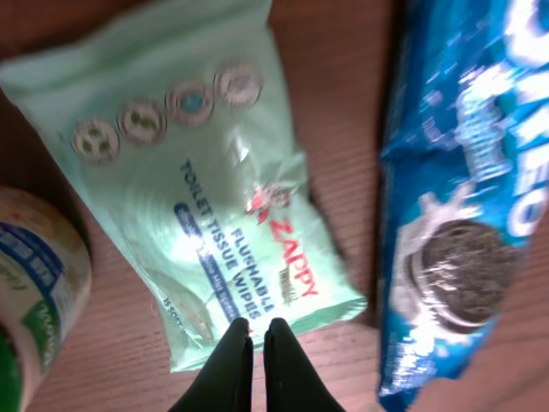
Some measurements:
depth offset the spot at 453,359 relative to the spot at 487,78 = 3 cm
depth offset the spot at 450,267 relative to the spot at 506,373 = -6 cm
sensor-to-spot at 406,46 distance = 13 cm
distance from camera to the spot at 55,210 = 13 cm
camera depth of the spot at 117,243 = 14 cm
